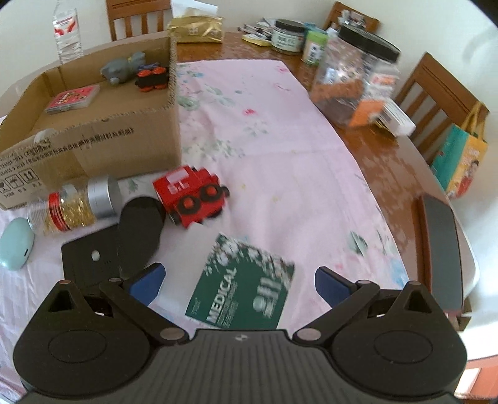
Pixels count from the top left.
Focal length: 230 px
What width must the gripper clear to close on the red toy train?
0.051 metres
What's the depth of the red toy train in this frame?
0.185 metres
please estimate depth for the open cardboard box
0.162 metres
